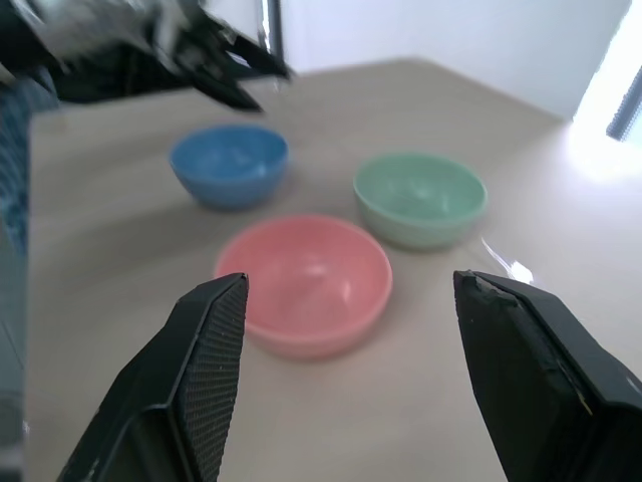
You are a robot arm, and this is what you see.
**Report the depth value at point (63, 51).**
32 centimetres or so.

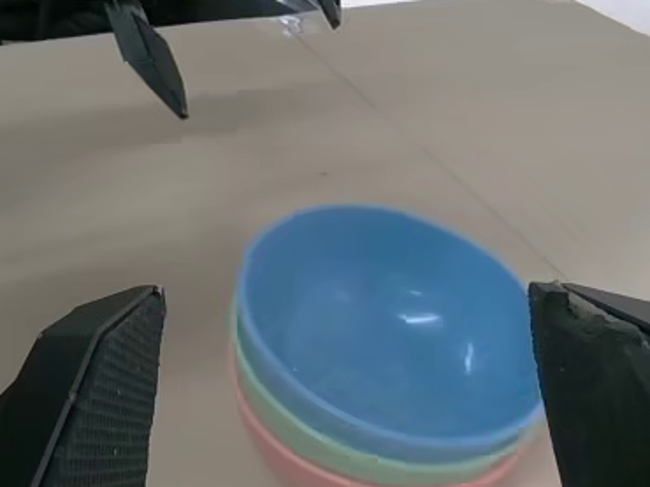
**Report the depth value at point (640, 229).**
49 centimetres or so.

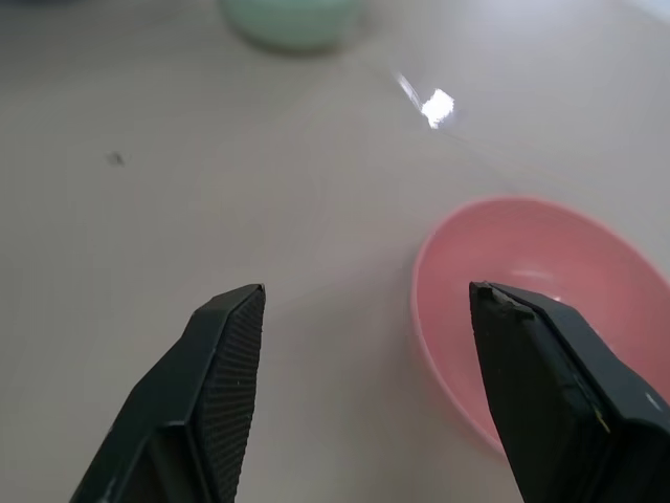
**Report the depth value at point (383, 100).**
33 centimetres or so.

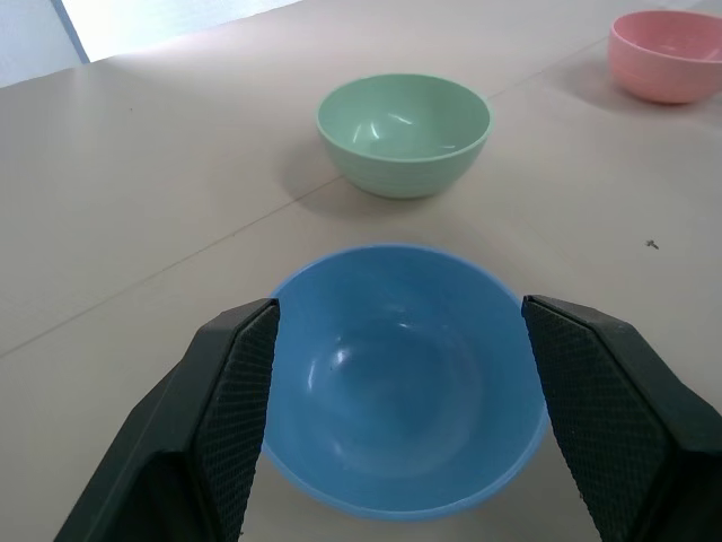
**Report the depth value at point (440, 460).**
20 centimetres or so.

